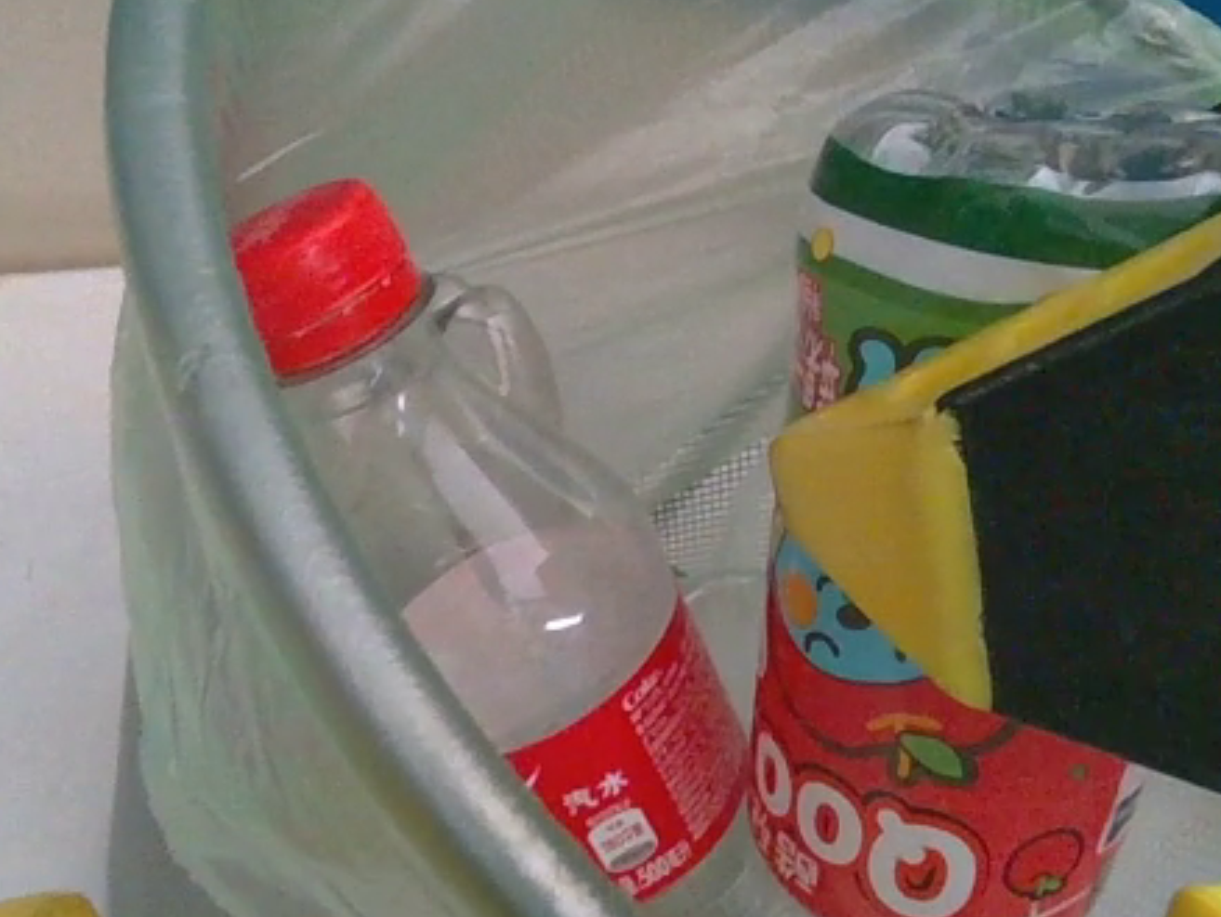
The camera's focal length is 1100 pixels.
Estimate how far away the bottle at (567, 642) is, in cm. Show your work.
Physical size ≈ 13.5 cm
Opposite edges: (299, 196), (715, 889)
Apparent size = √((715 - 299)² + (889 - 196)²) = 808 px
Distance from the camera = focal length · physical size / apparent size = 1100 · 13.5 / 808 = 18.4 cm
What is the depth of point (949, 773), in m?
0.149
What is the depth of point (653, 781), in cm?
18.8
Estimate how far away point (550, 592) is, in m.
0.179
